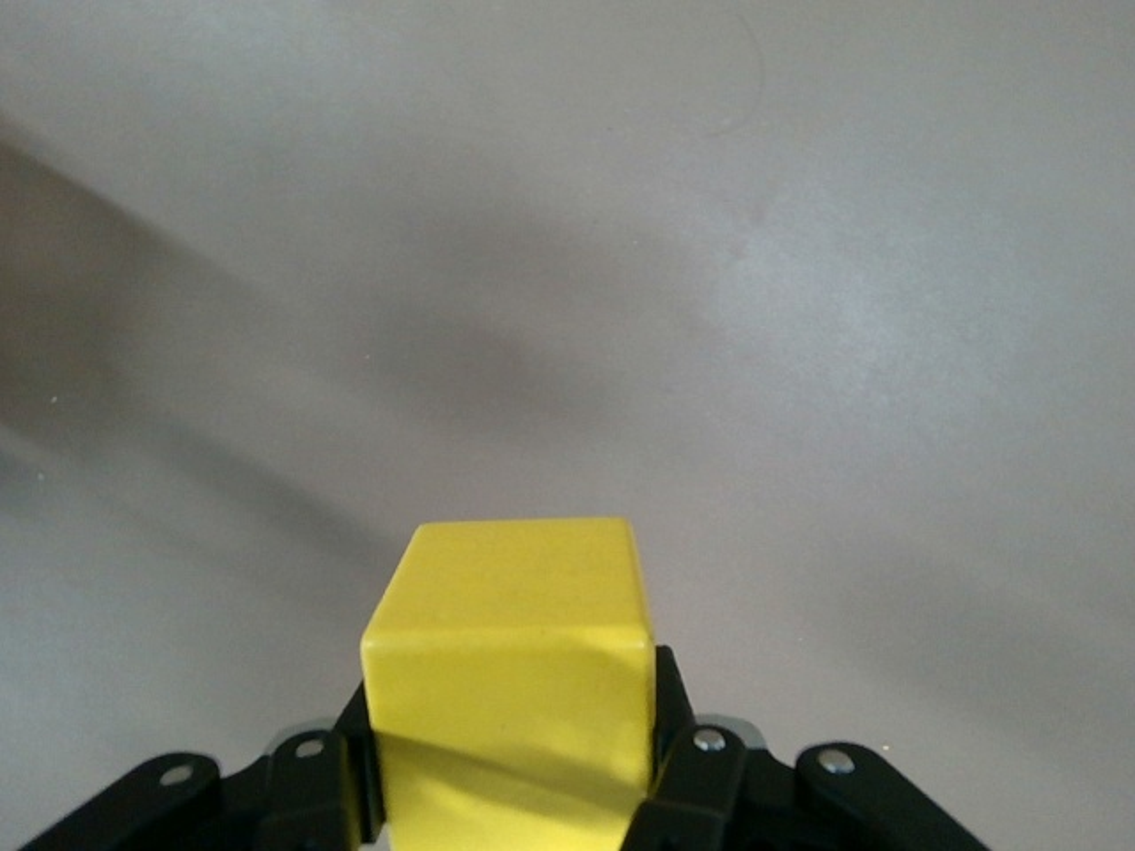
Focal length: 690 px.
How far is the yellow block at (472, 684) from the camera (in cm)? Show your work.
True size ≈ 5.0 cm
Edges: (366, 684), (653, 684)
Size in the image = 653 − 366 = 287 px
Distance = focal length × true size ÷ size in the image = 690 × 5.0 ÷ 287 = 12.0 cm
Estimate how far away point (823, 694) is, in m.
0.412
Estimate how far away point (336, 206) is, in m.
0.373
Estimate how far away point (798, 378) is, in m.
0.367
